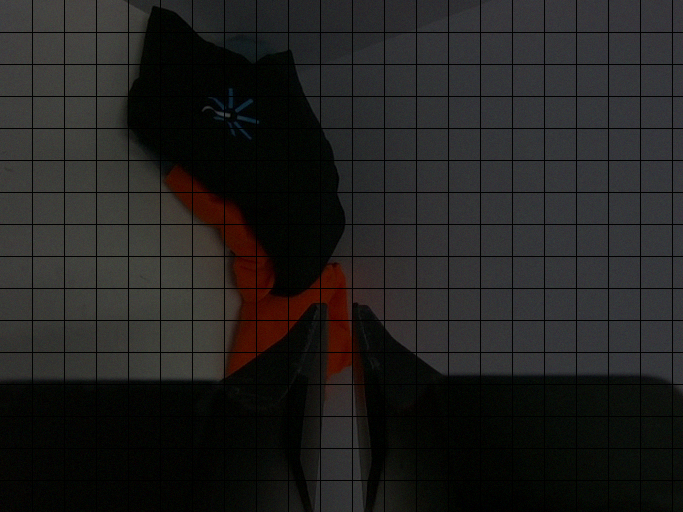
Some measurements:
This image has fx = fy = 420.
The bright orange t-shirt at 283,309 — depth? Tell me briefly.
Roughly 43.7 centimetres from the viewpoint.
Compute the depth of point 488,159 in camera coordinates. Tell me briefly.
Close to 45.5 centimetres.
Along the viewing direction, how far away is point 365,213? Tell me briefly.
Looks like 52.5 centimetres.
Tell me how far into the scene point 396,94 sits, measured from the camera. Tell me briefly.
Approximately 50.7 centimetres.
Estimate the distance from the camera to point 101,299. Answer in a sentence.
I'd estimate 31.8 centimetres.
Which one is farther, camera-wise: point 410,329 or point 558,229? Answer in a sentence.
It's point 410,329.
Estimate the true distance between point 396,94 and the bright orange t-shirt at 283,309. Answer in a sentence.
It comes to 29.0 centimetres.
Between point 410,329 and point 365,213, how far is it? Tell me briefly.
approx 15.0 centimetres
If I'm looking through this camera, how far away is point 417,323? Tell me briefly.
Roughly 49.0 centimetres from the viewpoint.
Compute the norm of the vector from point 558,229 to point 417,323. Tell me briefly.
Around 18.1 centimetres, point to point.
